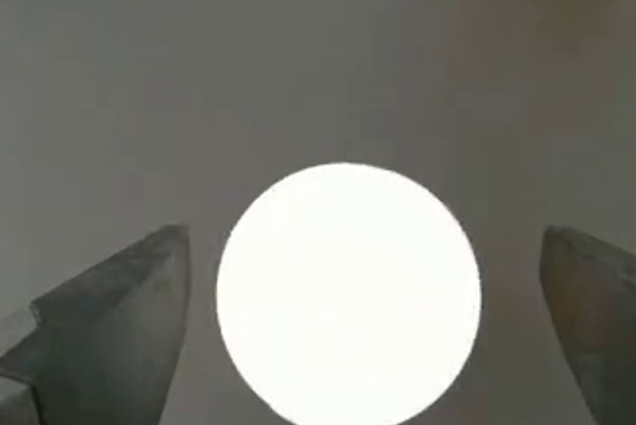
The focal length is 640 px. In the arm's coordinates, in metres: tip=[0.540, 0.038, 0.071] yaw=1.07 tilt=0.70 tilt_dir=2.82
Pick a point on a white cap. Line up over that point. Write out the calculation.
White cap: pixel (351, 298)
Spot straight below the gripper: (363, 263)
Offset right in the picture ~ -0.002 m
Offset up in the picture ~ -0.006 m
Picture right, in the arm's axes = (cos(yaw), sin(yaw)) = (cos(1.07), sin(1.07)) = (0.480, 0.877)
Picture up, in the arm's axes = (-sin(yaw), cos(yaw)) = (-0.877, 0.480)
Move = offset right * picture right + offset up * picture up = -0.002 * (0.480, 0.877) + (-0.006) * (-0.877, 0.480) = (0.004, -0.005) m
Target = tip + move = (0.540, 0.038) + (0.004, -0.005) = (0.544, 0.033) m
Distance to move = sqrt(0.004**2 + (-0.005)**2) = 0.006 m
Already lined up (within 0.02 m)? 0.006 < 0.02, so yes
